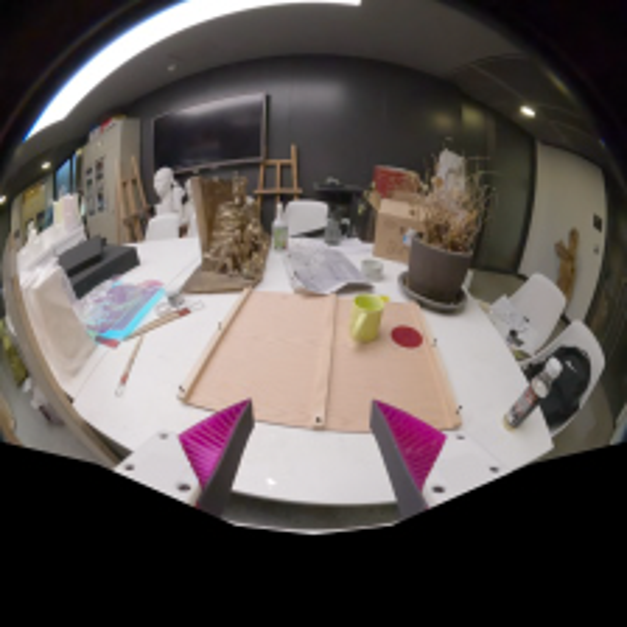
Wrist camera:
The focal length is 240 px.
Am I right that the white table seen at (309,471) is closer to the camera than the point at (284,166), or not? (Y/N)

Y

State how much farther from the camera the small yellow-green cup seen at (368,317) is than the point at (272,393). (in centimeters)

9.0 centimetres

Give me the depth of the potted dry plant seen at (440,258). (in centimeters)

66.0 centimetres

